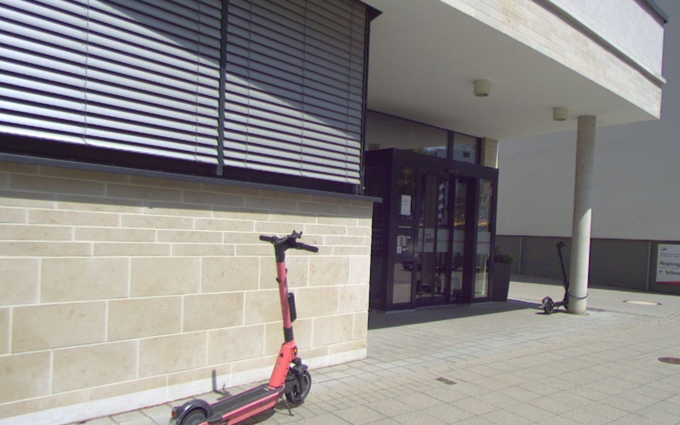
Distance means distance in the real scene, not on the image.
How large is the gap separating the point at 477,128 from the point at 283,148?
735 centimetres

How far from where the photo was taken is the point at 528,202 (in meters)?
18.7

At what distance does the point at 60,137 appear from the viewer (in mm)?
3435

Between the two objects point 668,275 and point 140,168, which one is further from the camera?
point 668,275

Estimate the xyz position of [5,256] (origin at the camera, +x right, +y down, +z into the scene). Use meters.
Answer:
(-1.88, 0.24, 3.18)

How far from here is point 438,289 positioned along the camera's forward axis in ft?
37.5

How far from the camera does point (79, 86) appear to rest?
3479mm

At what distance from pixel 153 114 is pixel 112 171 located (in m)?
0.48

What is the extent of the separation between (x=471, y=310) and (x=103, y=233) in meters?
6.58

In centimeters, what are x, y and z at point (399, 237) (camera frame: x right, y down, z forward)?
(95, 38, 853)

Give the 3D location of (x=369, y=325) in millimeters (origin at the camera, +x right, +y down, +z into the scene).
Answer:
(395, 1442, 7125)

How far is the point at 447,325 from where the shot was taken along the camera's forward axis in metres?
7.29

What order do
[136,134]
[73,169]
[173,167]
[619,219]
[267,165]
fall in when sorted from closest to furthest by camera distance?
[73,169]
[136,134]
[173,167]
[267,165]
[619,219]

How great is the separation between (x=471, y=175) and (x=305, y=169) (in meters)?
5.73

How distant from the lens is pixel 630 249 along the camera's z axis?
14.9 meters

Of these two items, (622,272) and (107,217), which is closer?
(107,217)

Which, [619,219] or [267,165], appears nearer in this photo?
[267,165]

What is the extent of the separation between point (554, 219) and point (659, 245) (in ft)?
12.6

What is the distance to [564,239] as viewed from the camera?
9.49m

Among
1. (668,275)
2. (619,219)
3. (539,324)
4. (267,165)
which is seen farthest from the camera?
(619,219)

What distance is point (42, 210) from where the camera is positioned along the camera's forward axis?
334cm

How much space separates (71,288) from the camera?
3.43m

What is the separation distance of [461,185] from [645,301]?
4.85 meters
